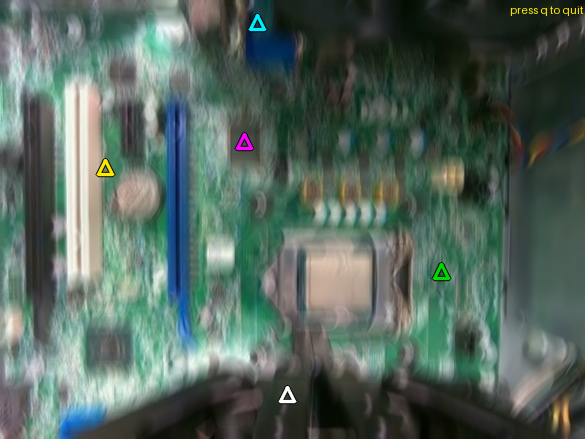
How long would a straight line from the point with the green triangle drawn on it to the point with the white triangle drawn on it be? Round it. 12 cm
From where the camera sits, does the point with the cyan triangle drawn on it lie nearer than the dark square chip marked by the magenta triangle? yes
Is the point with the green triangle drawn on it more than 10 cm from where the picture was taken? yes
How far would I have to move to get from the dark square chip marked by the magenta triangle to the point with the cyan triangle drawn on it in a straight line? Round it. 5 cm
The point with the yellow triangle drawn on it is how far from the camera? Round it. 17 cm
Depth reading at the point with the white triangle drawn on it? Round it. 9 cm
